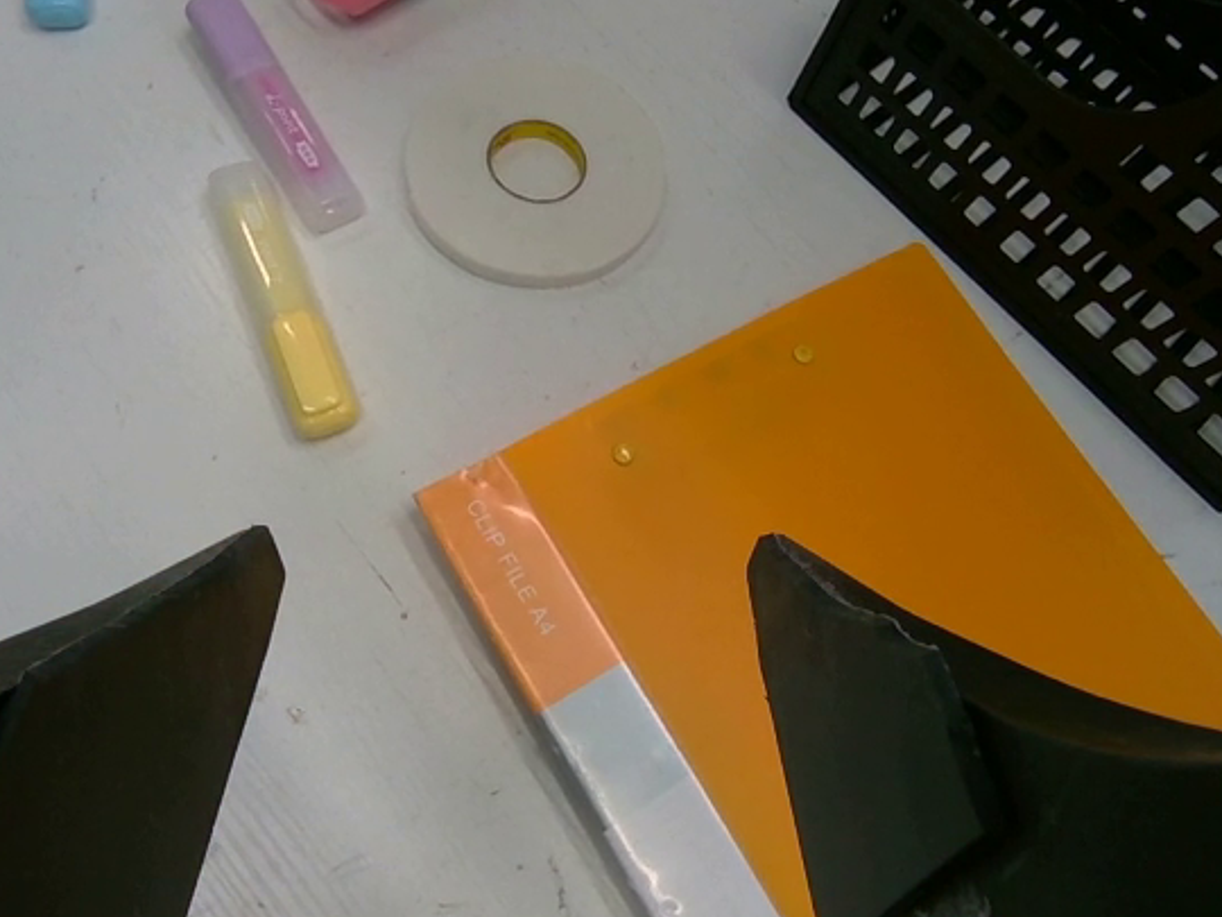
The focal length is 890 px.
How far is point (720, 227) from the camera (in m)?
0.378
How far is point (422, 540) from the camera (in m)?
0.318
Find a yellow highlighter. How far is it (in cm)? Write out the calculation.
Location: (320, 399)
Edges: (251, 311), (310, 288)
Span in the image = √((310 - 251)² + (311 - 288)²) = 63 px
Physical span ≈ 2.4 cm
Depth = focal length · physical span / span in the image = 890 · 2.4 / 63 = 33.9 cm
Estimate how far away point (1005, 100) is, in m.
0.333
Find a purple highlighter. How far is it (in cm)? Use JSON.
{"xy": [306, 166], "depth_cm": 35.1}
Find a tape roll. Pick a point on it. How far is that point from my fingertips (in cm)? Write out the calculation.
Where the fingertips would meet: at (512, 555), depth ≈ 14.9 cm
Tape roll: at (566, 238), depth ≈ 35.9 cm
Ahead = object depth - fingertip depth = 35.9 - 14.9 = 21.0 cm
Right of the fingertips ≈ 1.3 cm
Down from the fingertips ≈ -10.5 cm
Distance = √(ahead² + right² + down²) = √(21.0² + 1.3² + (-10.5)²) = 23.5 cm
